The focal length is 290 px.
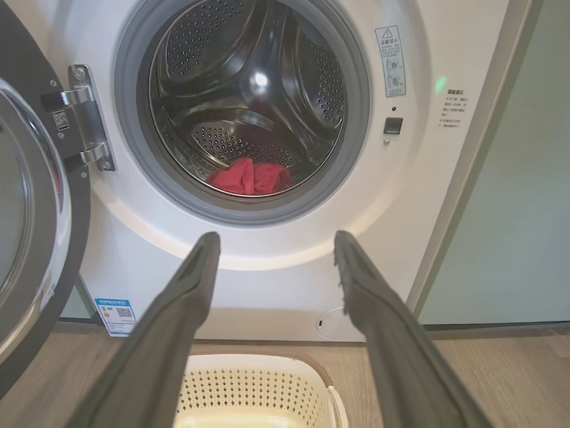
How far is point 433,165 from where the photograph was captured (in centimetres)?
39.6

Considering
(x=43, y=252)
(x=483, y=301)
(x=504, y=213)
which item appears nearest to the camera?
(x=43, y=252)

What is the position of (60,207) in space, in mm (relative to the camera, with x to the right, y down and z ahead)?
(-214, -6, 272)

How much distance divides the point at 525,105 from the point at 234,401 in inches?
25.17

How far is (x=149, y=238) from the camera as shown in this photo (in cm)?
47.1

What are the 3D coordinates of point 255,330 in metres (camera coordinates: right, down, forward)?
(-0.060, 0.239, 0.602)

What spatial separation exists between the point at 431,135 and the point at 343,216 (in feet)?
0.557

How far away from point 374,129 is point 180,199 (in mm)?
301

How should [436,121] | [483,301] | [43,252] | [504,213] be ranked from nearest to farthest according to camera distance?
[43,252]
[436,121]
[504,213]
[483,301]

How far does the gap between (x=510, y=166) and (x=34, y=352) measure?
0.673 metres

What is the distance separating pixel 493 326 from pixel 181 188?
0.687 meters

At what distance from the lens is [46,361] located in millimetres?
613

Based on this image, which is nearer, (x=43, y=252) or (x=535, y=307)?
(x=43, y=252)

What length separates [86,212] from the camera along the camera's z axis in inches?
15.12

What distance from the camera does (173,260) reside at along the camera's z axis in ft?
1.623

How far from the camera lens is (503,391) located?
1.847ft

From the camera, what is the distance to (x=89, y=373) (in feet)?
1.936

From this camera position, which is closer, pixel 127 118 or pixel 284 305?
pixel 127 118

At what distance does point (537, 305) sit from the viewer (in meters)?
0.578

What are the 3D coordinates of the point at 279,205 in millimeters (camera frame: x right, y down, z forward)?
(-9, -14, 464)

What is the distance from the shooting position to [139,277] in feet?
1.706

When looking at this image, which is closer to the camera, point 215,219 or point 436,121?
point 436,121

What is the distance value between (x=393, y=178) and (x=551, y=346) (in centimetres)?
63.3
